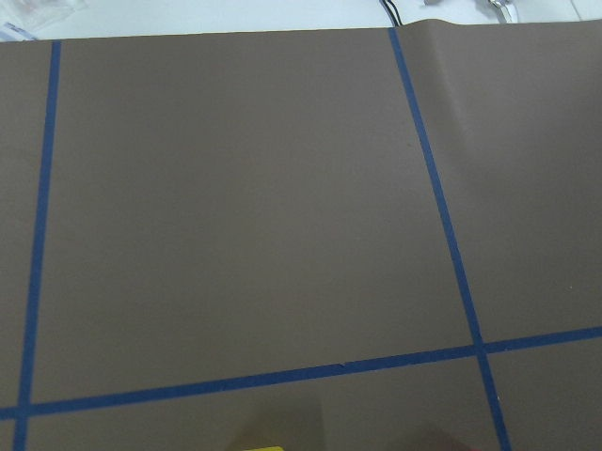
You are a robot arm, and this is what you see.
How far is pixel (572, 45) from where the picture was taken? Tell me briefly.
Answer: About 20.1 inches from the camera.
Please determine how far apart pixel (360, 327) and pixel (366, 233) are. Tell me briefly.
Answer: My estimate is 3.4 inches.
What's the distance to pixel (360, 327) from the camera position? Tell me briefly.
Answer: Depth: 14.5 inches.
Camera distance of pixel (366, 233)? Tell me briefly.
Answer: Close to 15.8 inches.
I'd like the distance from the camera to pixel (367, 61). Tell me briefly.
Answer: Roughly 18.6 inches from the viewpoint.
I want to know how far pixel (232, 341) is from the camera. Tell me briefly.
Answer: Somewhere near 14.0 inches.
Checking: how far is pixel (304, 161) from my camera right now? Tell me briefly.
Answer: Roughly 16.6 inches.
Roughly how far is pixel (569, 162) from pixel (232, 341) in the actual scene? Tell me briefly.
Answer: Looks like 15.0 inches.
